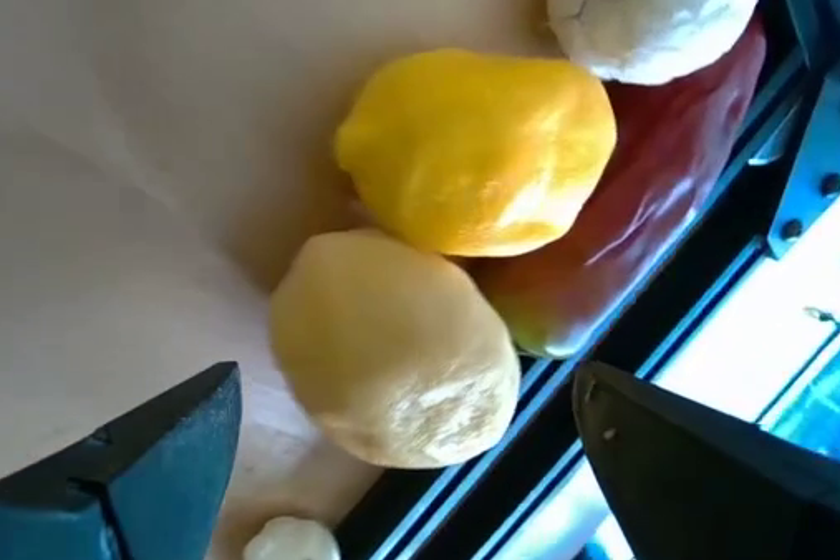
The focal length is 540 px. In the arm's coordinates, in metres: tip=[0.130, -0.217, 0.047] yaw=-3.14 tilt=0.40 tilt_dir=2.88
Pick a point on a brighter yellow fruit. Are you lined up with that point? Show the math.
Brighter yellow fruit: pixel (477, 133)
Going straight down, the gripper lands at: (387, 362)
Offset right in the image ≈ 0.023 m
Offset up in the image ≈ 0.046 m
Image right, in the arm's axes = (cos(yaw), sin(yaw)) = (cos(-3.14), sin(-3.14)) = (-1.000, -0.002)
Image up, in the arm's axes = (-sin(yaw), cos(yaw)) = (0.002, -1.000)
Move = offset right · image right + offset up · image up = 0.023 · (-1.000, -0.002) + 0.046 · (0.002, -1.000) = (-0.023, -0.046) m
Goal = tip + move = (0.130, -0.217) + (-0.023, -0.046) = (0.107, -0.263) m
Length of the move = √((-0.023)² + (-0.046)²) = 0.051 m
Lined up (within 0.02 m)? 0.051 ≥ 0.02, so no
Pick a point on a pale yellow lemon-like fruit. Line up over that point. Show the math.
Pale yellow lemon-like fruit: pixel (388, 333)
Going straight down, the gripper lands at: (387, 362)
Offset right in the image ≈ 0.002 m
Offset up in the image ≈ 0.006 m
Image right, in the arm's axes = (cos(yaw), sin(yaw)) = (cos(-3.14), sin(-3.14)) = (-1.000, -0.002)
Image up, in the arm's axes = (-sin(yaw), cos(yaw)) = (0.002, -1.000)
Move = offset right · image right + offset up · image up = 0.002 · (-1.000, -0.002) + 0.006 · (0.002, -1.000) = (-0.002, -0.006) m
Goal = tip + move = (0.130, -0.217) + (-0.002, -0.006) = (0.128, -0.223) m
Length of the move = √((-0.002)² + (-0.006)²) = 0.006 m
Lined up already (within 0.02 m)? 0.006 < 0.02, so yes
